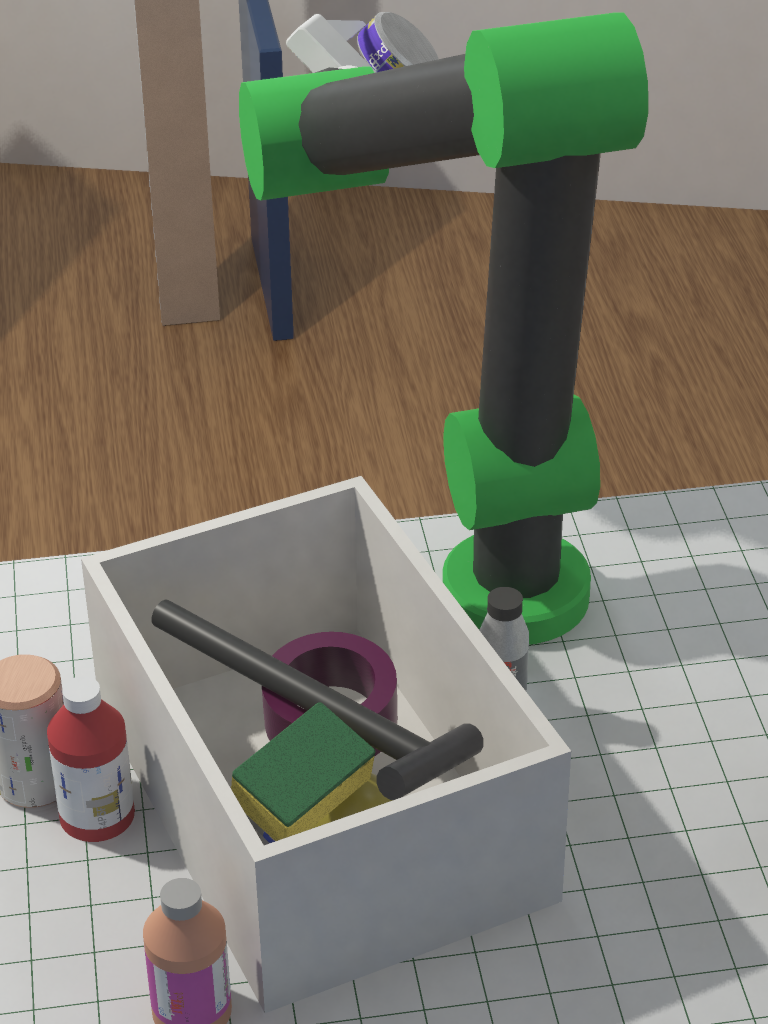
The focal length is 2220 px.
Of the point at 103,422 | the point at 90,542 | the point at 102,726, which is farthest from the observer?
the point at 103,422

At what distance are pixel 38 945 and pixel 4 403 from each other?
7.535 feet

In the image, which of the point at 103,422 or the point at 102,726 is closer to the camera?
the point at 102,726

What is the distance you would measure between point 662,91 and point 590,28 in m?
2.720

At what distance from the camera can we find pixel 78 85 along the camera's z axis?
4489 mm

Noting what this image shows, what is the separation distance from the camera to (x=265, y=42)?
3755mm

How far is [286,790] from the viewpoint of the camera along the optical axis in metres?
1.696

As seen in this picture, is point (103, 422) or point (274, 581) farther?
point (103, 422)

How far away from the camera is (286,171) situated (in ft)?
6.349

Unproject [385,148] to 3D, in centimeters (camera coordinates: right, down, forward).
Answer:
(0.1, -30.1, 184.0)

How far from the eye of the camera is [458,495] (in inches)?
78.35

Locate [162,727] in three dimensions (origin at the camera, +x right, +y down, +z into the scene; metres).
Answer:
(-0.175, 0.171, 1.759)

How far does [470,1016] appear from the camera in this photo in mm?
1702

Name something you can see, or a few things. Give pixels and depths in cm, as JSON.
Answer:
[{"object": "can", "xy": [27, 729], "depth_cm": 181.7}, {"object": "hammer", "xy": [309, 692], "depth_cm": 177.6}]

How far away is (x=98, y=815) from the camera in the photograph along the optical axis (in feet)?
5.997

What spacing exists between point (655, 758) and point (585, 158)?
0.534m

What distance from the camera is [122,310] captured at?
13.741 feet

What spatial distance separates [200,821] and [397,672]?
1.011ft
